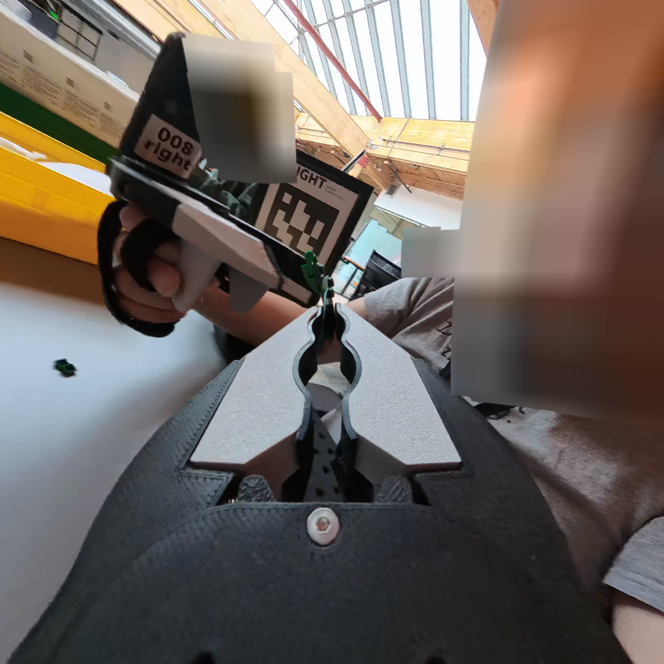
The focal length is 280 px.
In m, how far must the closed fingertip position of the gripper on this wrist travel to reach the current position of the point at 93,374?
0.239

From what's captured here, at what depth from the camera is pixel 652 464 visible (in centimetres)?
23.6

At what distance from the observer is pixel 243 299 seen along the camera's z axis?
0.657ft

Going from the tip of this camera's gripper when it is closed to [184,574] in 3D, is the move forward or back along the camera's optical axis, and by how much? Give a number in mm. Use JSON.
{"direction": "back", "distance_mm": 108}

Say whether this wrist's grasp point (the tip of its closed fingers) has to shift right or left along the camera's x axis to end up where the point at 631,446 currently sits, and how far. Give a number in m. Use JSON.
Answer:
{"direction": "right", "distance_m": 0.264}

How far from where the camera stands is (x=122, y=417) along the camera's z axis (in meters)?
0.230

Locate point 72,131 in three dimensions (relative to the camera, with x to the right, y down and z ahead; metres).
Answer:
(-0.515, -0.397, 0.552)

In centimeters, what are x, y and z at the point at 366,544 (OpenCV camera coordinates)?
(0.6, 3.6, 4.8)

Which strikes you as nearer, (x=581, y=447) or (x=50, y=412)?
(x=50, y=412)

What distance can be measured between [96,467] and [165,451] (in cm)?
18.2

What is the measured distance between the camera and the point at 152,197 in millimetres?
142

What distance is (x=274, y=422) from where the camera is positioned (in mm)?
74

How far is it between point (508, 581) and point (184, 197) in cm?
19.6

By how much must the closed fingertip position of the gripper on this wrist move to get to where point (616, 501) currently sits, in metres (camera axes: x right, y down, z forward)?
(0.244, 0.160, 0.086)

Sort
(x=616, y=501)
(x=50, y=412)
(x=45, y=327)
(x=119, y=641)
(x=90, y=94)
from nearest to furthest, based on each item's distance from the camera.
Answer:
1. (x=119, y=641)
2. (x=50, y=412)
3. (x=616, y=501)
4. (x=45, y=327)
5. (x=90, y=94)

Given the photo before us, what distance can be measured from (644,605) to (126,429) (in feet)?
1.361

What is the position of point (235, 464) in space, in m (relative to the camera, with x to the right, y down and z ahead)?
(-0.022, 0.031, 0.064)

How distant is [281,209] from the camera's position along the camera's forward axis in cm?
63.4

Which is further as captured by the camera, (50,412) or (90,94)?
(90,94)

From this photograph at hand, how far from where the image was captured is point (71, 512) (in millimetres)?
163

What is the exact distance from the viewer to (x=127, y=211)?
6.98 inches

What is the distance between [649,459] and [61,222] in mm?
669

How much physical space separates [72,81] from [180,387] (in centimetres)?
65.3

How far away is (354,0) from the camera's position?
489.8 centimetres

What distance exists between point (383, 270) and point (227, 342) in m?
1.618

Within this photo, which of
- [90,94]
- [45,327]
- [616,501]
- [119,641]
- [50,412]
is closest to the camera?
[119,641]

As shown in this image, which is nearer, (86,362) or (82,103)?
(86,362)
